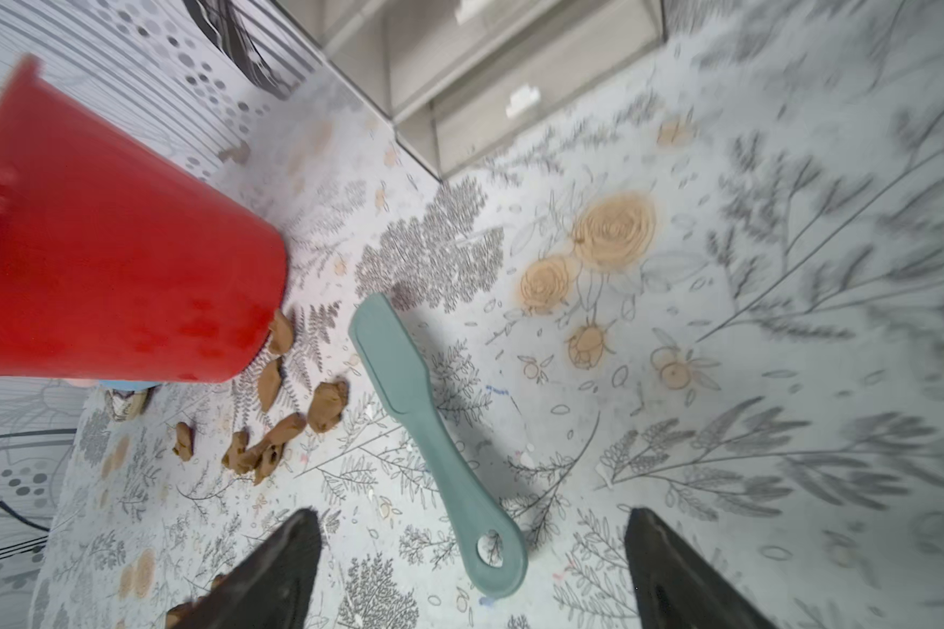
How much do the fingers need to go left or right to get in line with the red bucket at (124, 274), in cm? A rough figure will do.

23 centimeters to the left

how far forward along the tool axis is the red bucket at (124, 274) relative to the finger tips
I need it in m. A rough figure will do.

0.16 meters

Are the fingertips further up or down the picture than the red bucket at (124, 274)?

down

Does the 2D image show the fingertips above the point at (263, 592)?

yes

